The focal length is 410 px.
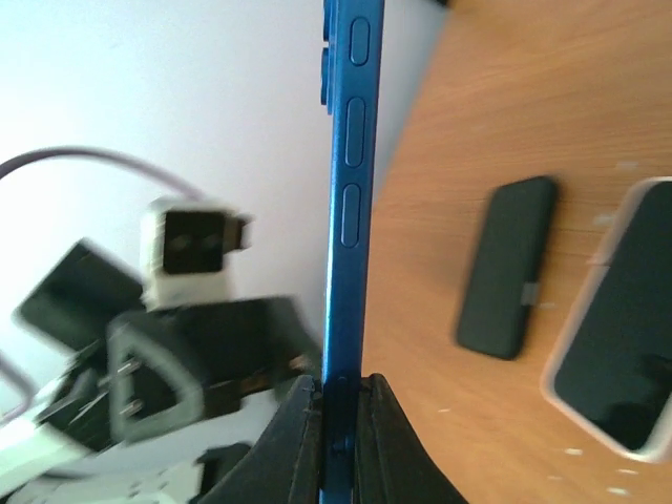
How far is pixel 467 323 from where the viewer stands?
1.152 ft

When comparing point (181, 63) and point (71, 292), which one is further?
point (181, 63)

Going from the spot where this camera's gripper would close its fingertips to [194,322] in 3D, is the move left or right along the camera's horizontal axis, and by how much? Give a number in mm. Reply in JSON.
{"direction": "left", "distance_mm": 81}

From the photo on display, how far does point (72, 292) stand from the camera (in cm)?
27.1

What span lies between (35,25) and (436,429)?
74.2 centimetres

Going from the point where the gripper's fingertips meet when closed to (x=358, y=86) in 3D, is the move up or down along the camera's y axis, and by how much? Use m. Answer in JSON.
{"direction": "up", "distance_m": 0.060}

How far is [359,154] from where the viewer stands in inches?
2.78

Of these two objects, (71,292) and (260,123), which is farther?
(260,123)

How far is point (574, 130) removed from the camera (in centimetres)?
32.9

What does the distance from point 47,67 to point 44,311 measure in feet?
1.65

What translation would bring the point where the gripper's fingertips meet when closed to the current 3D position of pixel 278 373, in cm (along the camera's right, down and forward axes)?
(-3.5, 4.0, 14.6)

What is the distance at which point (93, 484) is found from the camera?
424mm

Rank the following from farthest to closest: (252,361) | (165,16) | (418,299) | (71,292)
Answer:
(165,16) > (418,299) > (71,292) > (252,361)

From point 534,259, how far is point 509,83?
22.8 centimetres

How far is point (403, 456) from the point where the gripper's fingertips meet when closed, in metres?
0.04

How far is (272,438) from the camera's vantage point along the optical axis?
6.3 centimetres

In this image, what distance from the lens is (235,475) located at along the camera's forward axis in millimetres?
54

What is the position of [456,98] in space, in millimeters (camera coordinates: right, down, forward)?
(159, -200, 539)

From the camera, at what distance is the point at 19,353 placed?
0.65 meters

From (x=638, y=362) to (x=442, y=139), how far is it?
0.38 metres

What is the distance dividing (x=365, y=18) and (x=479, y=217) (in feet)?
1.21

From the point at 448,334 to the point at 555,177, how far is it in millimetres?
166

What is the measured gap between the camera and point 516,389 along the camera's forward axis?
0.30 m

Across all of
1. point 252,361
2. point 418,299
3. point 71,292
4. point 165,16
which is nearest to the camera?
point 252,361

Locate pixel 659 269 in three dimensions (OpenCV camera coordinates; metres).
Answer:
(0.178, 0.011, 0.223)

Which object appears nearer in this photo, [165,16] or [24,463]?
[24,463]

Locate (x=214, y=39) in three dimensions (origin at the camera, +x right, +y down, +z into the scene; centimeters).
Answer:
(-19.3, -33.6, 65.0)
